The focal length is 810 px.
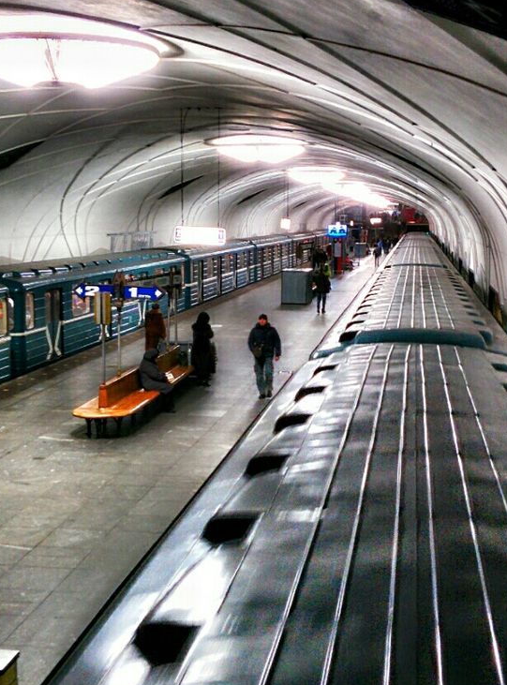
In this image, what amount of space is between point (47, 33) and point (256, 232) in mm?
48201

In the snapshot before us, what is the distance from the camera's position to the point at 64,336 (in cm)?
1861

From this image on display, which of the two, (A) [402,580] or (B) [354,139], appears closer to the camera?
(A) [402,580]

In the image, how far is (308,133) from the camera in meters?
21.6

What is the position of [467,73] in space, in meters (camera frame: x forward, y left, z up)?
(6.00, -1.60, 2.01)

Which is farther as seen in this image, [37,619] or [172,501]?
[172,501]

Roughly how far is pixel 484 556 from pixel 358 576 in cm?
51

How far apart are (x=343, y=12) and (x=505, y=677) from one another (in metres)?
5.22

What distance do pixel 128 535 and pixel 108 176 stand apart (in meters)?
23.1

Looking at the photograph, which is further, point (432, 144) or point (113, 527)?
point (432, 144)

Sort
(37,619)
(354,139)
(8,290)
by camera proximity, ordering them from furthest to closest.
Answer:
(354,139)
(8,290)
(37,619)

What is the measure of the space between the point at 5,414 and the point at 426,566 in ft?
38.3

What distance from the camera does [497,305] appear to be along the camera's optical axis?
2016 centimetres

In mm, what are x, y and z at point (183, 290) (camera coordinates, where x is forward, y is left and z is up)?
(25995, 2236, 1648)

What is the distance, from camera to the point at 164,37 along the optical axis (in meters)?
10.7

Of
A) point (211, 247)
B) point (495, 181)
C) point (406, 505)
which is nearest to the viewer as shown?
point (406, 505)

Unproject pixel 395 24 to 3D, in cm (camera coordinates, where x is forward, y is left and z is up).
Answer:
(571, -101, 225)

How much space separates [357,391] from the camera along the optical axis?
6024mm

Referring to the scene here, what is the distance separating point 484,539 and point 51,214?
27799 millimetres

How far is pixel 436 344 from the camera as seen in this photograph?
826 centimetres

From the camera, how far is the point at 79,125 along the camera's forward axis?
66.0 feet

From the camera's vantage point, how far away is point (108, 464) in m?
10.9

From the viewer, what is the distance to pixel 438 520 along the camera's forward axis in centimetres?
327
